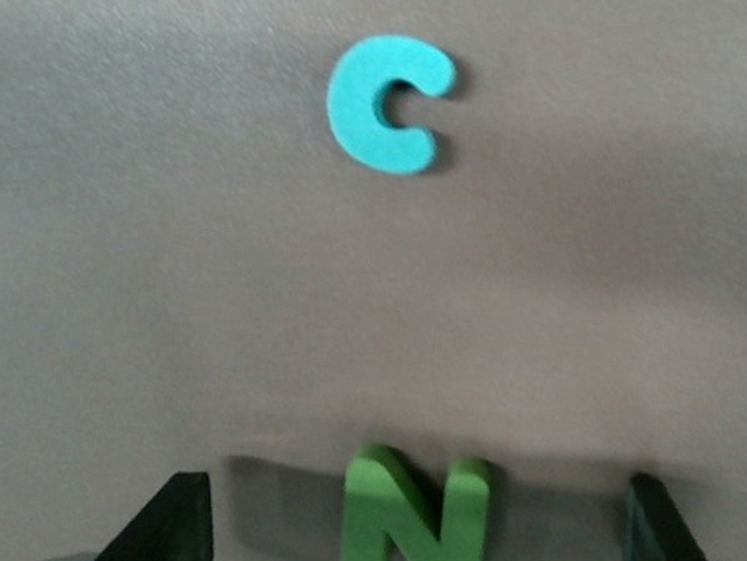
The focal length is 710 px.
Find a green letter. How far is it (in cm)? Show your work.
Position in the image: (387, 509)
Endpoints: (343, 518), (485, 538)
Apparent size = sqrt((485 - 343)**2 + (538 - 518)**2) = 143 px
True size ~ 2.9 cm
Distance = focal length * true size / apparent size = 710 * 2.9 / 143 = 14.4 cm
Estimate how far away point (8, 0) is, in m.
0.141
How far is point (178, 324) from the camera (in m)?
0.149
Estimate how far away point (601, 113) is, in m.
0.132
